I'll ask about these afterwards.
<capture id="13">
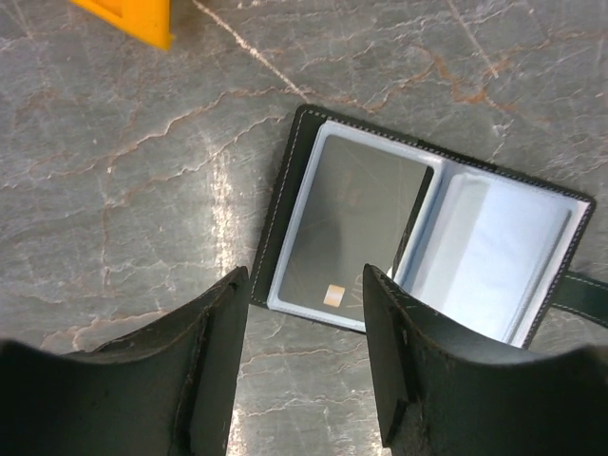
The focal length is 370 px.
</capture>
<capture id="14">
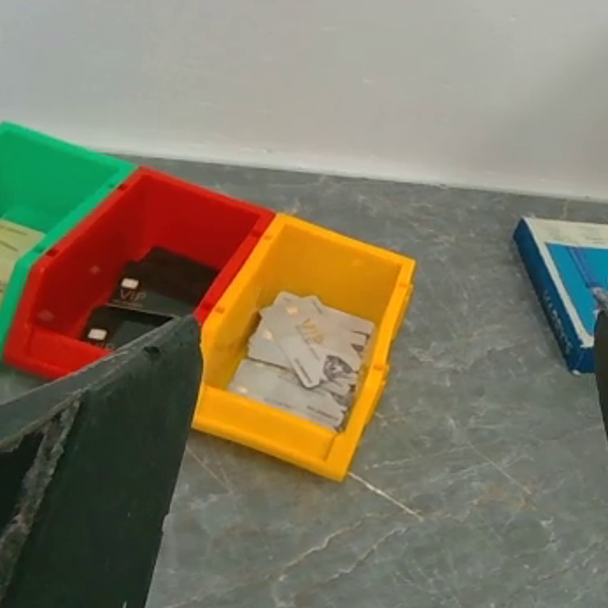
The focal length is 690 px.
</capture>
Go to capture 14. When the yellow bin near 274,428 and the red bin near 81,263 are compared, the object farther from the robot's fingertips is the red bin.
